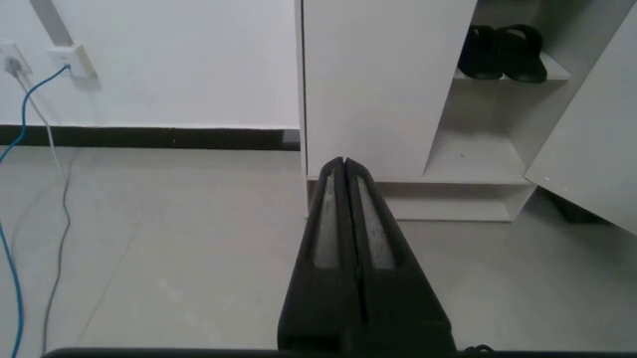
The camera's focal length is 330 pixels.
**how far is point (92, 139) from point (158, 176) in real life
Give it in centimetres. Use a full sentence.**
The distance from point (158, 176) to point (92, 139) is 28.6 centimeters.

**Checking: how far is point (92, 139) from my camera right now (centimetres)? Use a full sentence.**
Along the camera's viewing axis, point (92, 139) is 105.3 centimeters out.

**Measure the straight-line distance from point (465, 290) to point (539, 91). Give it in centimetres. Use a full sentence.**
The real-world distance between point (465, 290) and point (539, 91) is approximately 48.8 centimeters.

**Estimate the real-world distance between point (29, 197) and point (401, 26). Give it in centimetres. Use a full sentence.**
The distance separating point (29, 197) and point (401, 26) is roughly 109.0 centimeters.

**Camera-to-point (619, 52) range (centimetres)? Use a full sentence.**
The camera's distance to point (619, 52) comes out to 53.6 centimeters.

